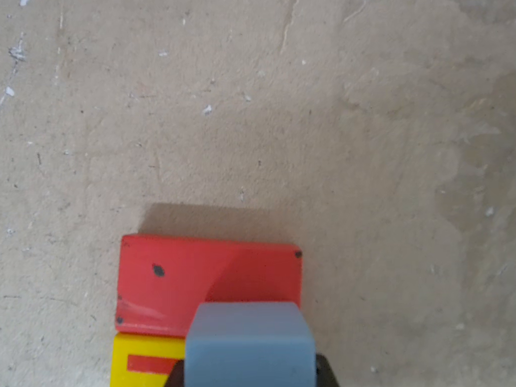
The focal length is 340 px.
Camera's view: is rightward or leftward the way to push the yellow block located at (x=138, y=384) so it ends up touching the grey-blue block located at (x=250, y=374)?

rightward

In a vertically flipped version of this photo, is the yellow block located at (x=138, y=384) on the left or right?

left

